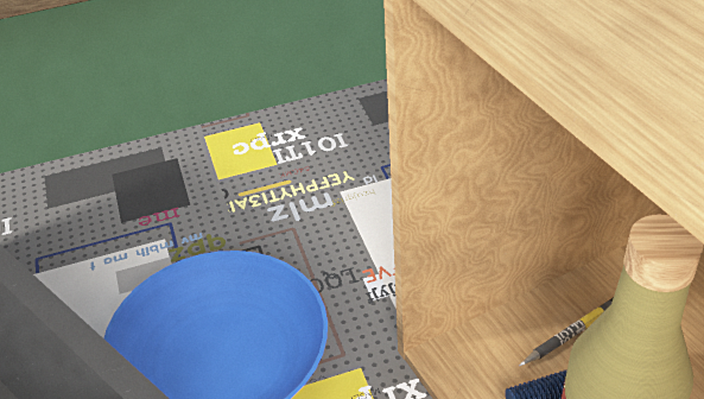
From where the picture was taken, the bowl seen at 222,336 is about 63.9 cm away.
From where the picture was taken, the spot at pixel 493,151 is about 52.4 cm away.
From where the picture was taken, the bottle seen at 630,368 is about 39.8 cm away.
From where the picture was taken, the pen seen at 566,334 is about 60.6 cm away.
